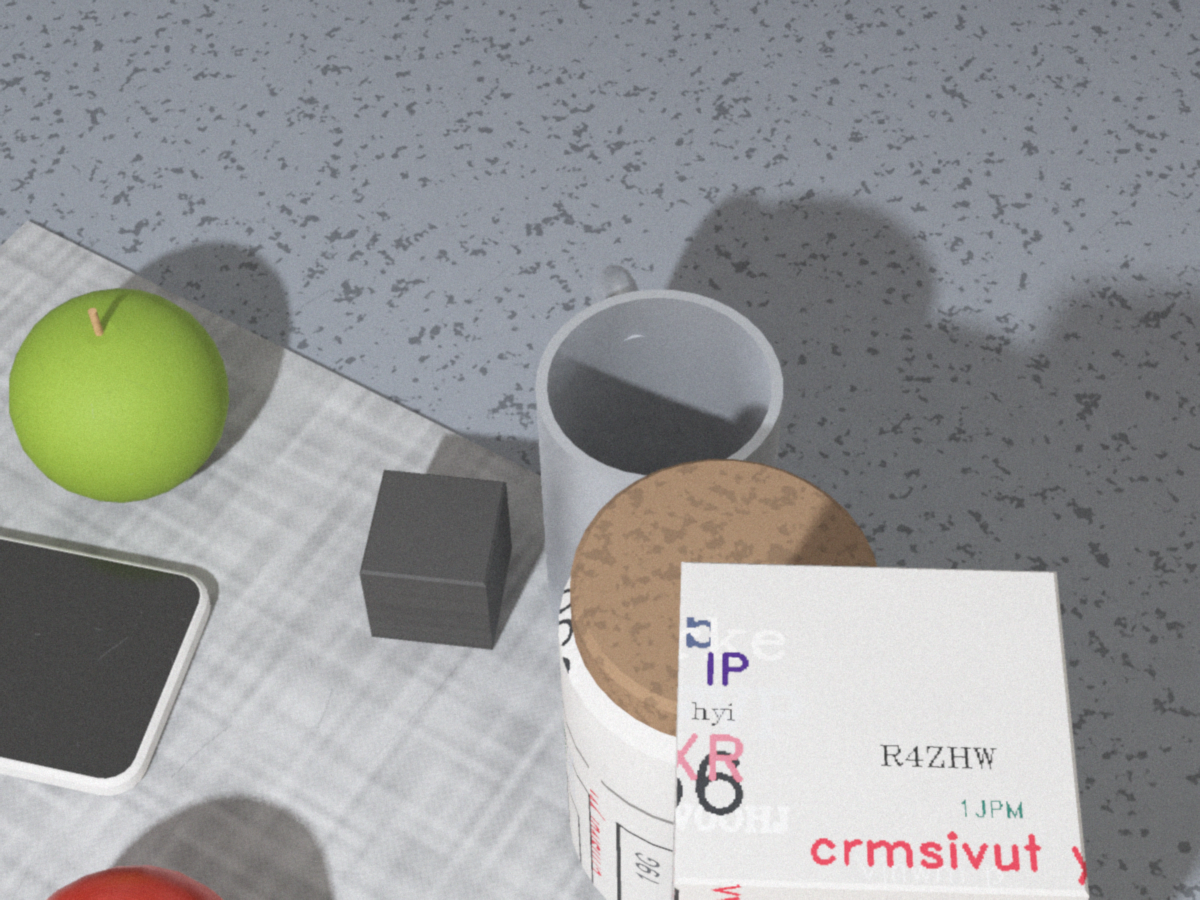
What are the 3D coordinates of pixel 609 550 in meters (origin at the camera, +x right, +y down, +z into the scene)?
(0.002, 0.024, 0.507)

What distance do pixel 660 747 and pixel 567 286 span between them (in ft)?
0.856

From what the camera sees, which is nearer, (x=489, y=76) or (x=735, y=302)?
(x=735, y=302)

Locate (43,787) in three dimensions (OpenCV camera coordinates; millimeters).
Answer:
(-160, 97, 613)

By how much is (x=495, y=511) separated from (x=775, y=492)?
0.424 feet

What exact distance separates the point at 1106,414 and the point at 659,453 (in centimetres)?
15.3

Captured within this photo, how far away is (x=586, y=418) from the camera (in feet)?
2.025

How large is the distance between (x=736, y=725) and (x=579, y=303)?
13.48 inches

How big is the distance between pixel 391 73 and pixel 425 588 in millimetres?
250

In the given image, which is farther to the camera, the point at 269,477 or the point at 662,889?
the point at 269,477

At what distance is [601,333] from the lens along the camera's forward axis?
0.591 m

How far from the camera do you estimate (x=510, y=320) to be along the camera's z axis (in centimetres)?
71.5

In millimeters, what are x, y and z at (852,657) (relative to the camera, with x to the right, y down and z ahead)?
(48, 39, 402)

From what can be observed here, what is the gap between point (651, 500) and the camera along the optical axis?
20.29 inches

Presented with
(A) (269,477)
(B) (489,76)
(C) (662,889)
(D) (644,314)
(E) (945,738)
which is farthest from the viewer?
(B) (489,76)

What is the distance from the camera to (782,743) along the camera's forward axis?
391mm

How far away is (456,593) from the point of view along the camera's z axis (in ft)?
2.011

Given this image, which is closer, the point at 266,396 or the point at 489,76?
the point at 266,396

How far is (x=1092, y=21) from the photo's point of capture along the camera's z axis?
31.34 inches

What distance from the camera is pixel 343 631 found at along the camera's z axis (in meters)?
0.642

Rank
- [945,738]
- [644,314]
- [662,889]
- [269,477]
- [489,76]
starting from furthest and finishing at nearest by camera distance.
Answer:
[489,76] → [269,477] → [644,314] → [662,889] → [945,738]

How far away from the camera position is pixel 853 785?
15.20 inches

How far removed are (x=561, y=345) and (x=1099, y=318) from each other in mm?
223
